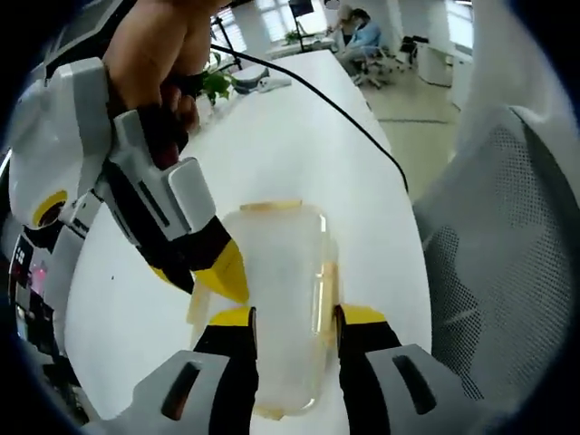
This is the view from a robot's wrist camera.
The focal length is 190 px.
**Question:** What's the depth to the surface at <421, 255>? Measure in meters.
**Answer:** About 0.179m.

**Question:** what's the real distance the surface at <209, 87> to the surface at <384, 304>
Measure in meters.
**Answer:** Estimated: 0.705m.

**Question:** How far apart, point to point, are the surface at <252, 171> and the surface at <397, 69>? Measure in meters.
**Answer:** About 4.173m, straight-line.

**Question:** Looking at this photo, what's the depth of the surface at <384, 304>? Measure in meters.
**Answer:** Estimated at 0.164m.

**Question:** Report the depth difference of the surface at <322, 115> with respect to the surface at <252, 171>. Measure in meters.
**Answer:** Depth difference is 0.062m.

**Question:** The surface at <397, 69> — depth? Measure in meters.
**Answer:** 2.516m, roughly.

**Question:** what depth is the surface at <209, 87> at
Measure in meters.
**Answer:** 0.474m or so.

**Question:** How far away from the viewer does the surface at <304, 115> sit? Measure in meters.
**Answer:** Roughly 0.412m.

